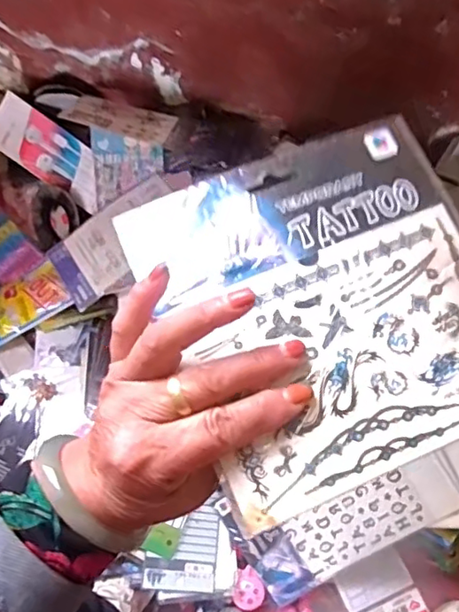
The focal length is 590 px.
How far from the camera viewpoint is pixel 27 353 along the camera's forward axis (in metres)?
0.850

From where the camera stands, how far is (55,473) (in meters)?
0.297

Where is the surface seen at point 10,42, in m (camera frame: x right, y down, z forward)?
(-0.292, -0.342, 0.899)

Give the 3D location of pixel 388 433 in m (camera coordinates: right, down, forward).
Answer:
(0.074, 0.060, 0.261)

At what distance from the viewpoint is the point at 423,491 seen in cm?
64.9

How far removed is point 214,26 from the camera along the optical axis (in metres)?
0.791

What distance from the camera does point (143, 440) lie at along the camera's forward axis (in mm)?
249

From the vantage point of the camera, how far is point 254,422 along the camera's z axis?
251 millimetres

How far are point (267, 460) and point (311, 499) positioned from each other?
1.02 inches

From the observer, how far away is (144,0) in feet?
2.578

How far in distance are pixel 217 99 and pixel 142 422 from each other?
72.4 centimetres

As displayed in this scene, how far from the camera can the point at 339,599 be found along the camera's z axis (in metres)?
0.705

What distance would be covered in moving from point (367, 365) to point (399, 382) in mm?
17

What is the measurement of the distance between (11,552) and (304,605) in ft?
1.773

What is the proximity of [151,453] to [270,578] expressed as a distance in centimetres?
54.9

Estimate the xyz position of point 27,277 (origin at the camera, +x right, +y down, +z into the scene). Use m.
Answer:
(-0.284, -0.029, 0.886)

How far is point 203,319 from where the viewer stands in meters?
0.255
